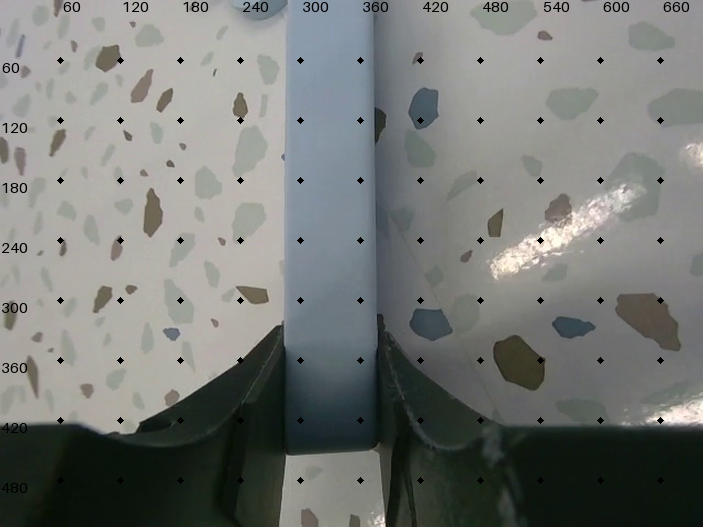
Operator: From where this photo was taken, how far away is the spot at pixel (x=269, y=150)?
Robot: Around 19.2 centimeters.
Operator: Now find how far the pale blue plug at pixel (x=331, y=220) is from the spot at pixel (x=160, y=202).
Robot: Around 13.1 centimeters.
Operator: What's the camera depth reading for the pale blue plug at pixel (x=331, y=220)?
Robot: Around 13.0 centimeters.
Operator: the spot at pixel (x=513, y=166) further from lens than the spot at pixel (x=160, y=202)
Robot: No.
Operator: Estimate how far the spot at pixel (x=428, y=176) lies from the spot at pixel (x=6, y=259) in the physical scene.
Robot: Around 28.5 centimeters.
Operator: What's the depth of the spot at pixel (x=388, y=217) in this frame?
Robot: Around 16.6 centimeters.
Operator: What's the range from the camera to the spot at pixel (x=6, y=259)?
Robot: Around 27.8 centimeters.
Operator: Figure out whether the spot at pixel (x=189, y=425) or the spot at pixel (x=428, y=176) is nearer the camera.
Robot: The spot at pixel (x=189, y=425).
